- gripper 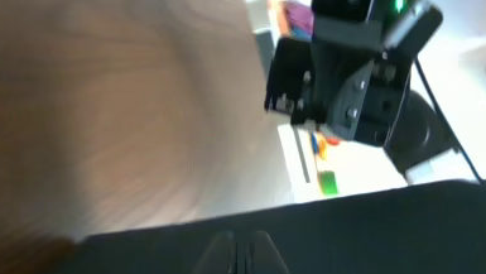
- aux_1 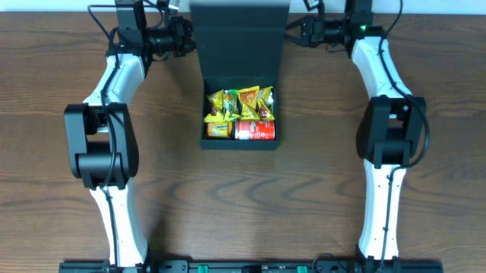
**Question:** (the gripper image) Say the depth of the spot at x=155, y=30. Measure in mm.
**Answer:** 501 mm

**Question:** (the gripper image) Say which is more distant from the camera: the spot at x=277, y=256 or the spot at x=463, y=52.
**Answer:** the spot at x=463, y=52

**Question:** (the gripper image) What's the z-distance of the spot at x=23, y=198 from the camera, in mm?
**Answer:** 277 mm

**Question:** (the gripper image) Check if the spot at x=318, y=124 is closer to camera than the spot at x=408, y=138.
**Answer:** yes

